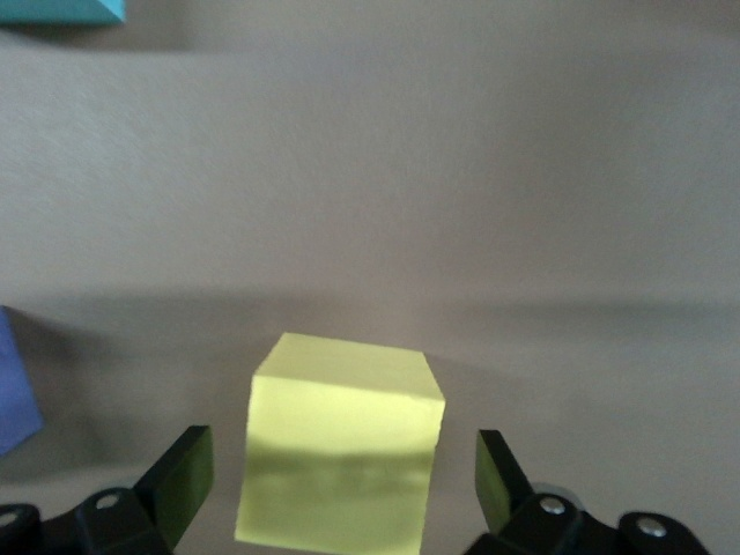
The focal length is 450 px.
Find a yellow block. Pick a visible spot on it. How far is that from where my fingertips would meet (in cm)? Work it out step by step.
Where the fingertips would meet: pixel (345, 451), depth ~ 16.4 cm
Yellow block: pixel (341, 445), depth ~ 14.9 cm
Ahead = object depth - fingertip depth = 14.9 - 16.4 = -1.5 cm
Right of the fingertips ~ 0.0 cm
Down from the fingertips ~ -0.8 cm
Straight-line distance = sqrt(ahead**2 + right**2 + down**2) = sqrt((-1.5)**2 + 0.0**2 + (-0.8)**2) = 1.7 cm
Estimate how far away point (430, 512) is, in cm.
21.3
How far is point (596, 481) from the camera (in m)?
0.213
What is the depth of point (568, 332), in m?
0.203
